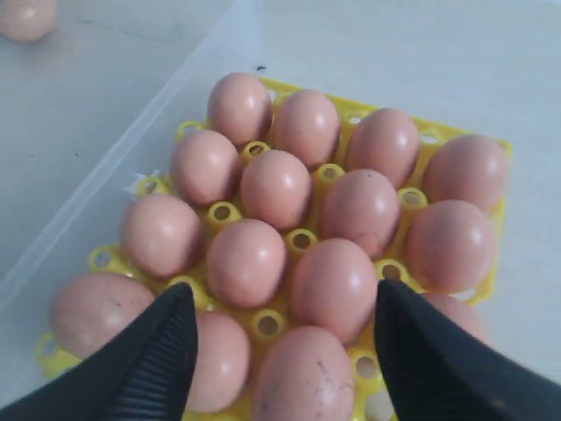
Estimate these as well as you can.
Operator: Does the placed egg at (92, 309) lie on the left-hand or right-hand side of the gripper?
Robot: Left
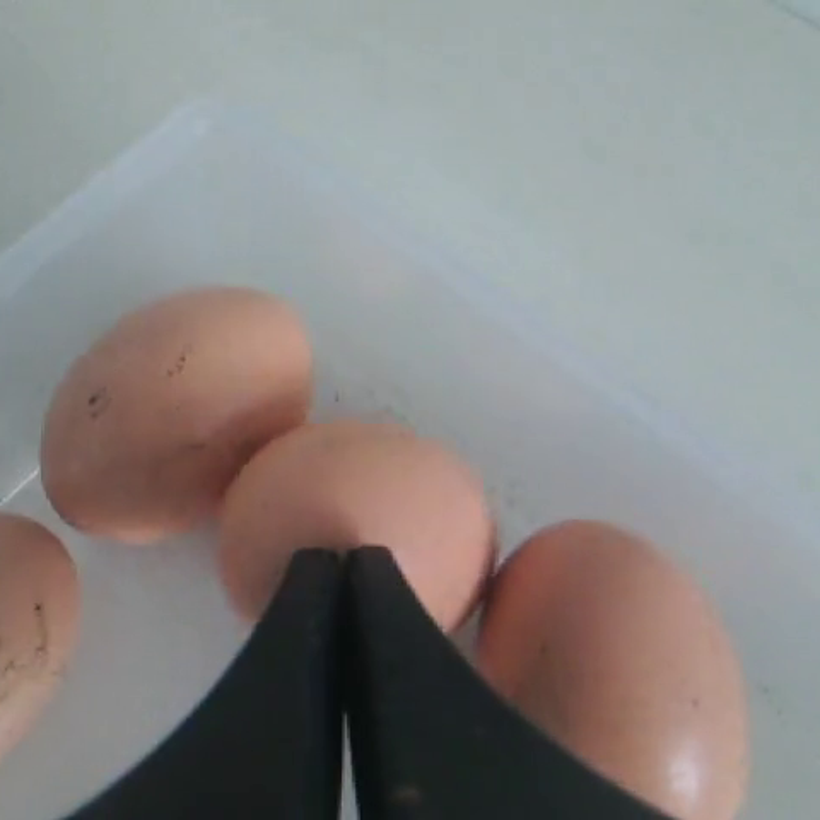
Operator: Does the placed egg at (603, 644) lie on the left-hand or right-hand side of the gripper?
Robot: Right
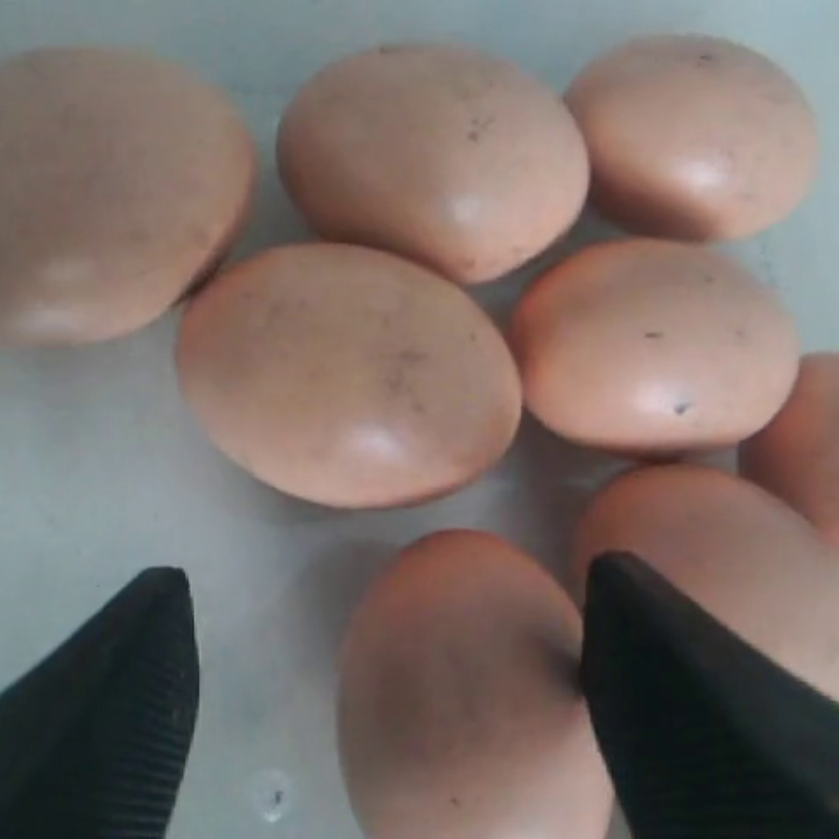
Operator: Does the placed egg at (48, 201) lie on the left-hand or right-hand side of the gripper?
Robot: Left
